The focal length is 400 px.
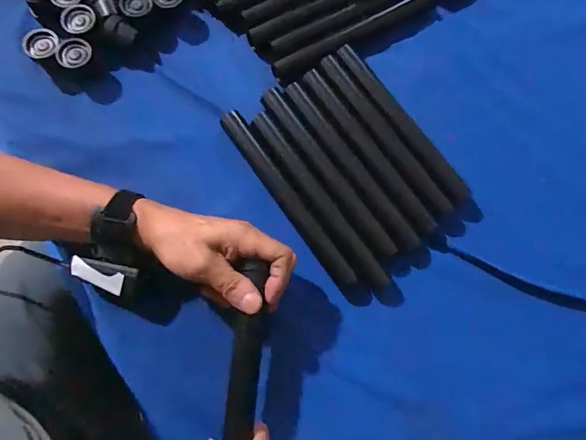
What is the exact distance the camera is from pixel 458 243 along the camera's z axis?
0.432m

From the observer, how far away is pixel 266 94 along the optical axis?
448mm

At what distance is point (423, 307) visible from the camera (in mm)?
427

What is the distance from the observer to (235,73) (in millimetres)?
471

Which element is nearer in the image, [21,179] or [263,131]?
[21,179]

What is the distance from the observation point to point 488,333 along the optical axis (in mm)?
421

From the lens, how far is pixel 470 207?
0.435m

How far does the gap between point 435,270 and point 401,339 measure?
0.081 metres

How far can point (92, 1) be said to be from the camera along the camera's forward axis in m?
0.447

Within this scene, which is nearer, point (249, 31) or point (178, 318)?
point (178, 318)

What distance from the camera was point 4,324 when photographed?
470mm

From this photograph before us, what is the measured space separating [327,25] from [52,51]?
0.999 ft

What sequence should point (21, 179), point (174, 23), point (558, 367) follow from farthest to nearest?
1. point (174, 23)
2. point (558, 367)
3. point (21, 179)

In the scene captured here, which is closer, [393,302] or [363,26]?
[393,302]

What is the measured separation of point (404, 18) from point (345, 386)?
43.2 centimetres

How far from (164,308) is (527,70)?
1.708 ft

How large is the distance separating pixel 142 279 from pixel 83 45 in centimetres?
26.1

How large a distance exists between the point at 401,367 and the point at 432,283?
9.2cm

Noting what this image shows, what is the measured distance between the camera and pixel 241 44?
0.477 m

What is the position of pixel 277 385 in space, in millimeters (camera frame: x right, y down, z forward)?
(-15, 157, 381)

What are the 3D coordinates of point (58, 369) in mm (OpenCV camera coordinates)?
(-276, 175, 473)

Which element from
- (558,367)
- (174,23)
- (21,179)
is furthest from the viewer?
(174,23)

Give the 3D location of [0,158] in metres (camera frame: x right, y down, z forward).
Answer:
(-0.261, -0.055, 0.361)
